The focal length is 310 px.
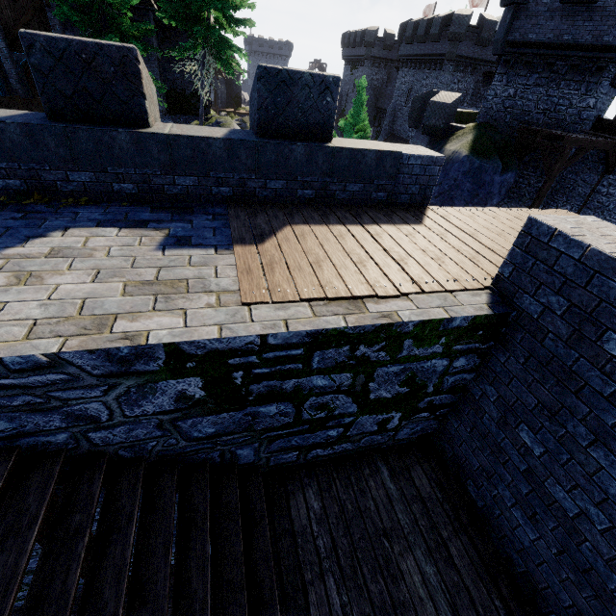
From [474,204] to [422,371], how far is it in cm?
1520

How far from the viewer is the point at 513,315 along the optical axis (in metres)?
3.75

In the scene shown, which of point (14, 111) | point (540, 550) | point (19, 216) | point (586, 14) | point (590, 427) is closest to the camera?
point (590, 427)

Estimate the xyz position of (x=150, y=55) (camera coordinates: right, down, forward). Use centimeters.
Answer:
(-996, -1600, 1950)

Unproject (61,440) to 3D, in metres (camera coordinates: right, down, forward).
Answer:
(-2.49, 1.33, 3.10)

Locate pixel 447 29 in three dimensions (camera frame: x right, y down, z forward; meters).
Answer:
(13.03, -26.11, 28.86)

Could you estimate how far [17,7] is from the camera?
55.9ft

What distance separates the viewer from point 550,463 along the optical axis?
3.45 meters

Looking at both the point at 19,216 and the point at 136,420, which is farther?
the point at 19,216

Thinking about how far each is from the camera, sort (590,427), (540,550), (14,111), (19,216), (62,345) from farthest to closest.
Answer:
(14,111) → (19,216) → (540,550) → (590,427) → (62,345)

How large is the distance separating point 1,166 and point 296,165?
434 centimetres

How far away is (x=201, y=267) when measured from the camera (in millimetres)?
3738

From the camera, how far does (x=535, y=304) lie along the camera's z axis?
3.48 metres

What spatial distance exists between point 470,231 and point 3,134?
7.34 m

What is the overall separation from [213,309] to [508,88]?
20.9 metres

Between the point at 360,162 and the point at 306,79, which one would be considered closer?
the point at 306,79

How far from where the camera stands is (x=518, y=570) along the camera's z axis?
155 inches

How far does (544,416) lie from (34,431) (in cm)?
530

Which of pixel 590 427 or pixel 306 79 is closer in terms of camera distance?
pixel 590 427

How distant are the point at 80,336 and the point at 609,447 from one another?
4.93 m

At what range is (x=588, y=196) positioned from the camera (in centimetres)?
1577

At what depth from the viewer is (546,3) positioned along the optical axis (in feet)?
45.4

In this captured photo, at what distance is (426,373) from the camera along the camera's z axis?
4.07m
